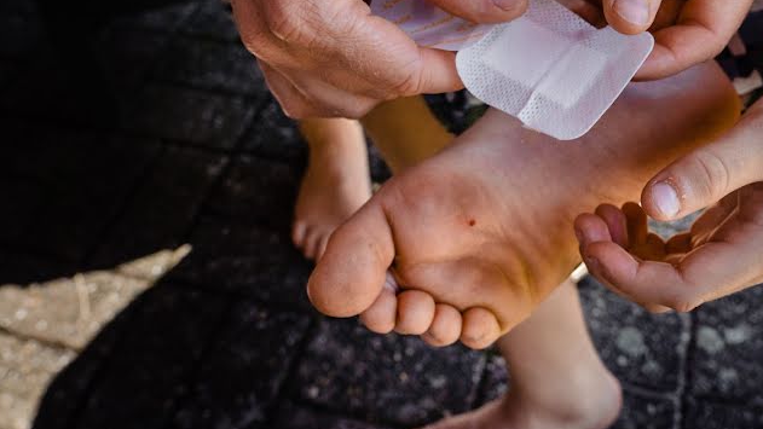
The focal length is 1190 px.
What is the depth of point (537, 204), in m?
0.450
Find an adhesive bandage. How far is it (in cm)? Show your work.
Location: (526, 58)
Edges: (371, 5), (623, 90)
Size in pixels = √((623 − 371)² + (90 − 5)²) = 266 px
Real size ≈ 9.5 cm
Depth = focal length × real size ÷ size in pixels = 1190 × 9.5 ÷ 266 = 42.5 cm
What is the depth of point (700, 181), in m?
0.384
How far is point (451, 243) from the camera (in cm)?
44.6
